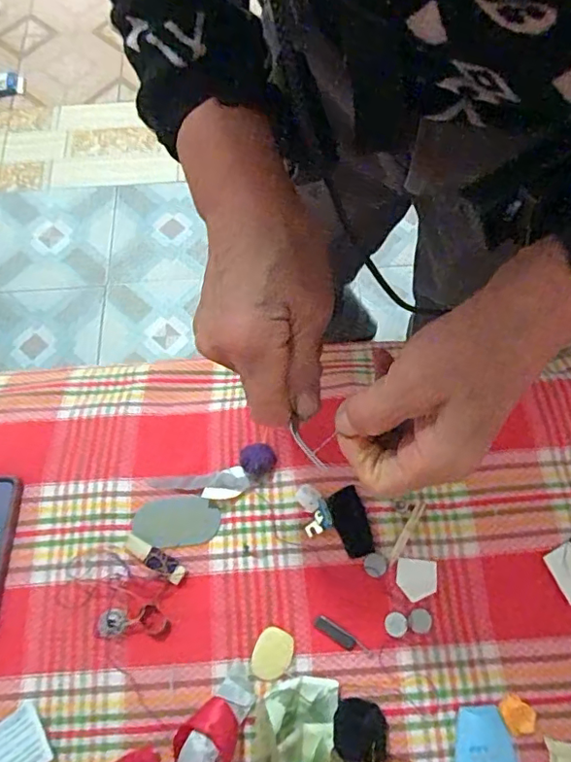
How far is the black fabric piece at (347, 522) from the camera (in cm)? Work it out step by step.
Edges: (336, 491), (366, 556)
Physical size ~ 6.1 cm
Size in the image = sqrt((366 - 336)**2 + (556 - 491)**2) = 72 px
Focal length ~ 550 px
Depth = focal length * physical size / size in the image = 550 * 6.1 / 72 = 46.6 cm
